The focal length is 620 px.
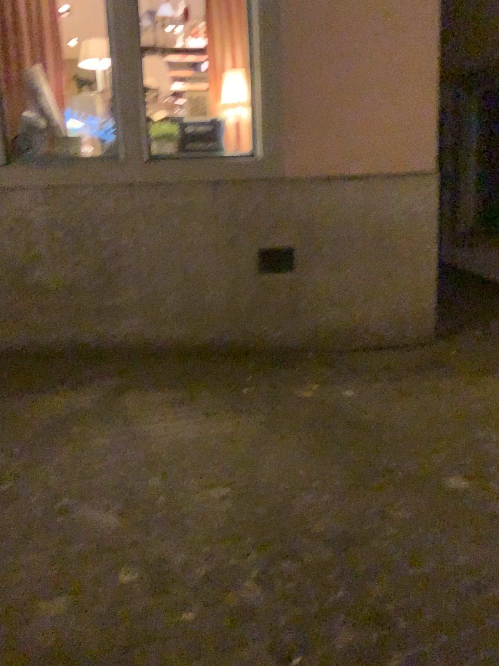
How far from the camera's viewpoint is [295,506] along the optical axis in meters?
2.71

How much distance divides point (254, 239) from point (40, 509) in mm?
2910

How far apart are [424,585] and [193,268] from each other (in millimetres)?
3207

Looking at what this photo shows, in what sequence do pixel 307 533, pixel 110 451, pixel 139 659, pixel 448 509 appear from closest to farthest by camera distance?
pixel 139 659 < pixel 307 533 < pixel 448 509 < pixel 110 451

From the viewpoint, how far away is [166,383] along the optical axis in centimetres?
433

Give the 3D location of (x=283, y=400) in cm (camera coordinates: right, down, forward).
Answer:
(22, 44, 404)

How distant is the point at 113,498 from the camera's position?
275cm

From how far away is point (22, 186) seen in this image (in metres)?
4.56

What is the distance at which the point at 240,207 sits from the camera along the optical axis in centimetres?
489

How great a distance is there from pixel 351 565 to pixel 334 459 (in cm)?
88

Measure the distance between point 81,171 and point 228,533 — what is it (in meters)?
3.16

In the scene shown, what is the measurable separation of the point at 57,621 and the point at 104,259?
125 inches

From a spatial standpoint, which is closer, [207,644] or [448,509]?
[207,644]

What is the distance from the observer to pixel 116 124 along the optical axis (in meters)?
4.69

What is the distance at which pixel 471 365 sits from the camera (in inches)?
191

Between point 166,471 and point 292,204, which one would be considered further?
point 292,204

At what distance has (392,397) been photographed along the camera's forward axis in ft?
13.5

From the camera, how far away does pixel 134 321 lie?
4864mm

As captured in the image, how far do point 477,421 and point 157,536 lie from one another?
2.10 metres

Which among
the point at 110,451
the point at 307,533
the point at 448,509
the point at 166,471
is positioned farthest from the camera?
the point at 110,451

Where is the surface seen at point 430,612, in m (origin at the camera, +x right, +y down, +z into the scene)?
(0.60, 0.93, 2.07)

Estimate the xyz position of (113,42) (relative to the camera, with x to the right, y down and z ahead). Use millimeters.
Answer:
(-979, -2093, 4500)

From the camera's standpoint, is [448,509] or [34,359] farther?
[34,359]
